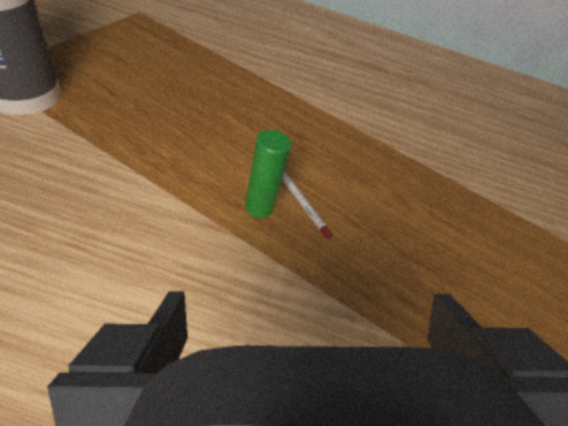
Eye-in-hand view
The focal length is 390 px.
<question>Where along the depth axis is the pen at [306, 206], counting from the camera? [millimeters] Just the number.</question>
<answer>360</answer>
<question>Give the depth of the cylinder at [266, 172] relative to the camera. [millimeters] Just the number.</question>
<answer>305</answer>
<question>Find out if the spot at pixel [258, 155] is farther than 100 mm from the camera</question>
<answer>Yes.</answer>
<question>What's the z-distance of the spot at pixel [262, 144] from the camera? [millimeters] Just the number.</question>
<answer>292</answer>
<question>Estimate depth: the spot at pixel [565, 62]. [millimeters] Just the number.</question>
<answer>706</answer>
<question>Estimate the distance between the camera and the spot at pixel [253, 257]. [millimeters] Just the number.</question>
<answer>319</answer>
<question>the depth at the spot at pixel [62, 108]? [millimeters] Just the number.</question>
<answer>388</answer>
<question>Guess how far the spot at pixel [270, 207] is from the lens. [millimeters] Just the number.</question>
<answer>340</answer>
